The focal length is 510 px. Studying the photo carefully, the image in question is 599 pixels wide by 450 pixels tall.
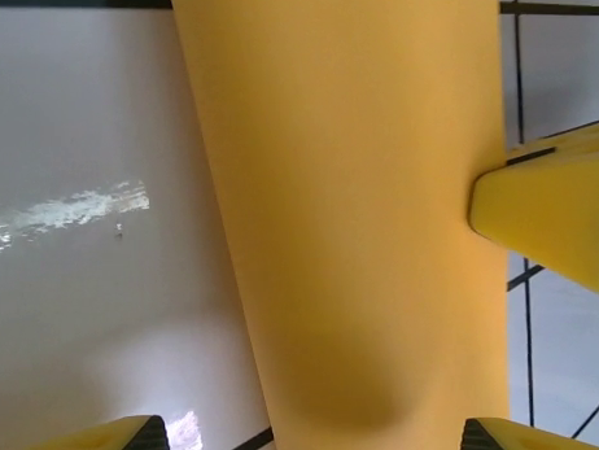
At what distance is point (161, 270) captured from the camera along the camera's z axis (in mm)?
104

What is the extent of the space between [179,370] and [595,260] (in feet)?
0.308

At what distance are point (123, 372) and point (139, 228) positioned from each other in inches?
1.12

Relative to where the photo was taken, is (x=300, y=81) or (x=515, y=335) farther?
(x=515, y=335)

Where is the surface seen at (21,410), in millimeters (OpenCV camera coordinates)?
(-49, 33, 88)

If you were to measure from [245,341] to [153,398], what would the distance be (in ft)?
0.079

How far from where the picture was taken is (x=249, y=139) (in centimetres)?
9.7

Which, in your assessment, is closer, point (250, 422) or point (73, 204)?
point (73, 204)

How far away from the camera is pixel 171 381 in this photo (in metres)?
0.107

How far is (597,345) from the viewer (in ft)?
0.851

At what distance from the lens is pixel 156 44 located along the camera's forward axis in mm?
100

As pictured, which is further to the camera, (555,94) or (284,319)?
(555,94)

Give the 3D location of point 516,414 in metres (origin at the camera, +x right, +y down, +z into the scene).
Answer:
(0.090, 0.079, 0.207)

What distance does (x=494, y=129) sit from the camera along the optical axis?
0.133 metres

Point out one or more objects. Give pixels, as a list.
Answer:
- bulging paper [349, 263]

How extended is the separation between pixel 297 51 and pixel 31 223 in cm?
5.5

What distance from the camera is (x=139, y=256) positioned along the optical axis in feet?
0.330

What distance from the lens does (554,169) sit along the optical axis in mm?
117
